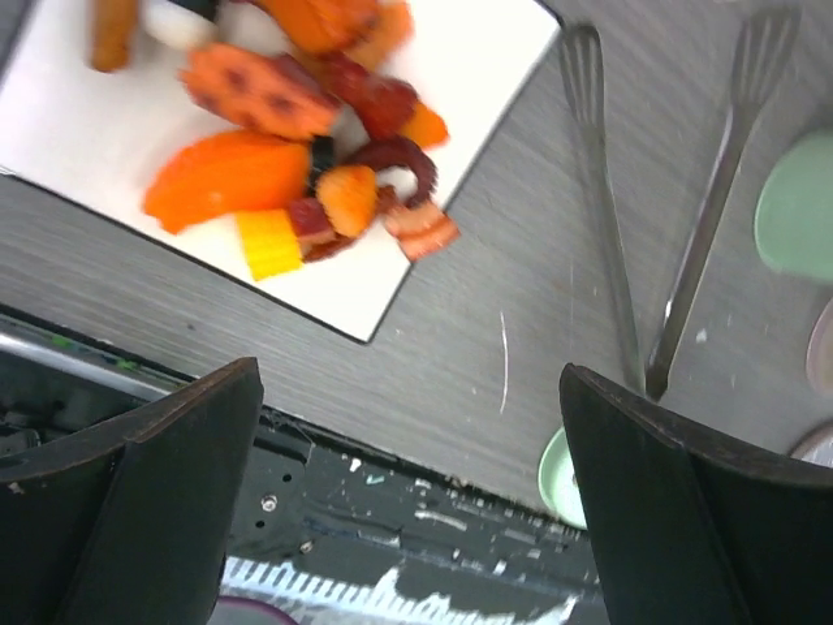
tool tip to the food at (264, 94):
6 in
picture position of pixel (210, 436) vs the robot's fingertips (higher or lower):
Lower
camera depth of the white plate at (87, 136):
10 in
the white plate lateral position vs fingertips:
Left by 6 in
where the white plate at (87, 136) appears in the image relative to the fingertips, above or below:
Above
